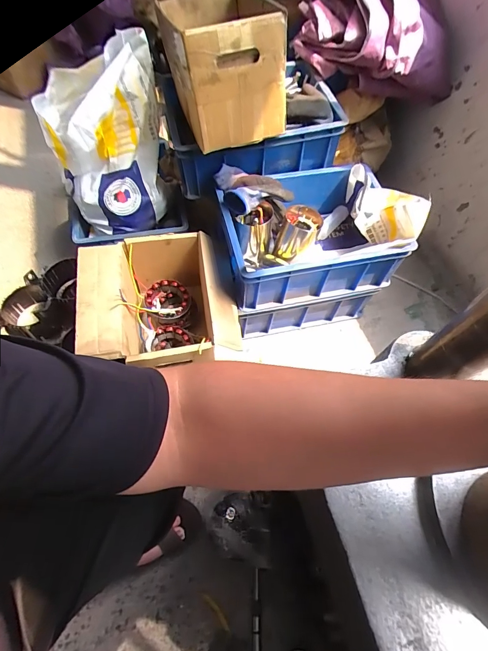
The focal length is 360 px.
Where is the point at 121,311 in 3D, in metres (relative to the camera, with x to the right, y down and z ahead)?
(-0.262, -0.030, 0.761)

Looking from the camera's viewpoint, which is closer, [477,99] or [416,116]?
[477,99]

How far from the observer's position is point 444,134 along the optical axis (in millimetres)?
1030

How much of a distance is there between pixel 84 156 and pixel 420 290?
945 millimetres

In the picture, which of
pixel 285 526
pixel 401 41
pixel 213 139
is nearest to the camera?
pixel 285 526

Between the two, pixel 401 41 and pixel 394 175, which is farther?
pixel 394 175

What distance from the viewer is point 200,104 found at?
0.664 metres

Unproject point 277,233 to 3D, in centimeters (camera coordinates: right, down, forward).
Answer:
(8.5, -23.5, 91.0)

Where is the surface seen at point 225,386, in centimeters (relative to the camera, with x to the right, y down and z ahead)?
(-1.4, 4.8, 27.9)

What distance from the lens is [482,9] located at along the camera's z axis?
0.856 metres

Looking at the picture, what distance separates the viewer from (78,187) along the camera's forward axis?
33.53 inches

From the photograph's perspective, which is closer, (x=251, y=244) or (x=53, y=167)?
(x=251, y=244)

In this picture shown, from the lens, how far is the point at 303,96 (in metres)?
0.864

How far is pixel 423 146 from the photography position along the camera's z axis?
1.097 m

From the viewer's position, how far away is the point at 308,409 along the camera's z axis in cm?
25.4

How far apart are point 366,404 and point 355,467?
0.051 m

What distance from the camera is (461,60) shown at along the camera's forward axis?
0.968 meters

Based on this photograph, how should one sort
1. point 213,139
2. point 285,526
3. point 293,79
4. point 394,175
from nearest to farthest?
1. point 285,526
2. point 213,139
3. point 293,79
4. point 394,175

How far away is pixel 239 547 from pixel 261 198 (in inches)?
28.34

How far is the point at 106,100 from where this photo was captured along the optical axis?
712mm

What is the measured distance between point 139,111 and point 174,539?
0.894 meters

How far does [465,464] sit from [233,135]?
70.6 centimetres

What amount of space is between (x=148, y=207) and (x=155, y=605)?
86.3 centimetres
